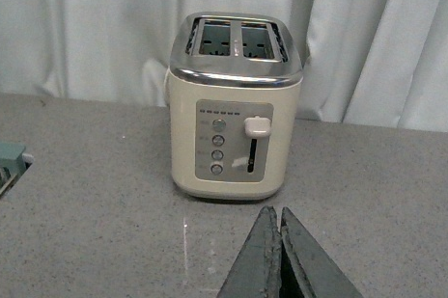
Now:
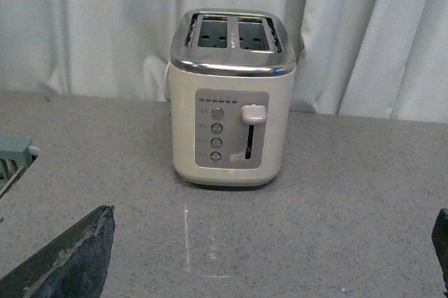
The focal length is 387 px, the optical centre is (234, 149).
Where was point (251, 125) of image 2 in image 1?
[254, 139]
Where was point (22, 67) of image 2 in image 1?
[18, 70]
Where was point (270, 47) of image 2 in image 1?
[275, 55]
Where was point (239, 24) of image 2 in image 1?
[243, 29]
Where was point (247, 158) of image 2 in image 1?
[249, 172]
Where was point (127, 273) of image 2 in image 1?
[122, 294]
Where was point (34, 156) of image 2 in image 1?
[28, 164]
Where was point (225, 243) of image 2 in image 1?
[225, 262]
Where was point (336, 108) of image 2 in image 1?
[341, 116]
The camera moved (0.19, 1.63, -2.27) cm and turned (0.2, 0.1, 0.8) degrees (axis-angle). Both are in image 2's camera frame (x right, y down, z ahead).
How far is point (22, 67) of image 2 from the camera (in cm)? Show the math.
Same point in image 1: (18, 70)
Lens distortion: small
Corrected for the turn = (18, 70) rotated by (-0.2, -0.1, -0.8) degrees = (16, 74)
Parallax in y = 74 - 67 = 7 px, too small to triangulate
Depth by eye ≈ 71.8 cm
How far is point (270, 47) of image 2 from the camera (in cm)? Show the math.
Same point in image 1: (275, 55)
Lens distortion: small
Corrected for the turn = (275, 55) rotated by (-0.2, -0.1, -0.8) degrees = (273, 56)
Parallax in y = 56 - 47 = 9 px, too small to triangulate
Depth by eye ≈ 47.9 cm
